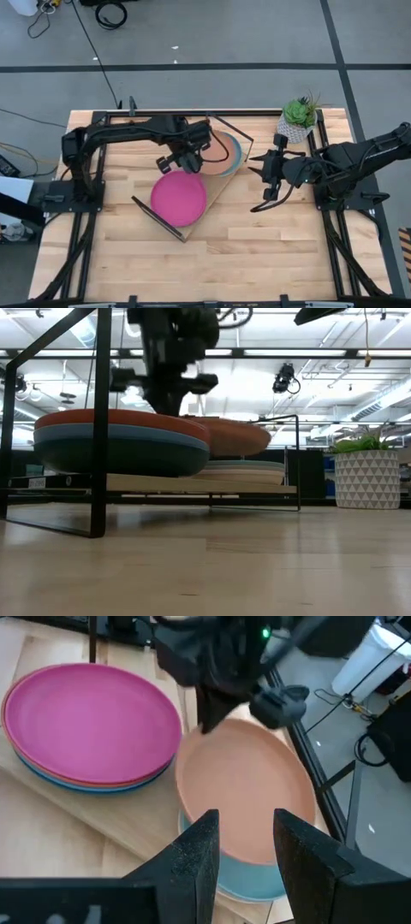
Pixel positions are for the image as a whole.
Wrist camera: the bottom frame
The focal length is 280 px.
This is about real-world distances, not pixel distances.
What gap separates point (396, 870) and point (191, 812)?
5.656 ft

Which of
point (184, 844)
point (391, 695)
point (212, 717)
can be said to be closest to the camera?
point (184, 844)

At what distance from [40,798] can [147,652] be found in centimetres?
39.1

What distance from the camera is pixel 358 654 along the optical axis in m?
2.309

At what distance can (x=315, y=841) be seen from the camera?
7.5cm

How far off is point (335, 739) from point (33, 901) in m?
2.298

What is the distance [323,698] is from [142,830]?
8.085 ft

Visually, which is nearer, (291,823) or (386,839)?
(291,823)

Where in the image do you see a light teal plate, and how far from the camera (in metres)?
(247, 883), 0.321 metres

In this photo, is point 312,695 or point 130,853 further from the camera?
point 312,695

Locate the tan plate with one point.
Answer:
(247, 790)

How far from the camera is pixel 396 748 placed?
2021 mm

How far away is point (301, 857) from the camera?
0.077 m

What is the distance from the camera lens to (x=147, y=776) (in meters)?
0.337

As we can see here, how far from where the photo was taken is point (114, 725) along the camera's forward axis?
1.244 ft

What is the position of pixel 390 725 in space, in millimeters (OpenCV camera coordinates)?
(1430, -342, 2040)

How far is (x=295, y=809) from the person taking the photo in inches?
14.75

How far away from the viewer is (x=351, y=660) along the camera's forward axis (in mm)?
2390

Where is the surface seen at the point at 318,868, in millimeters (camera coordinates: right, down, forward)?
(28, 24, 66)
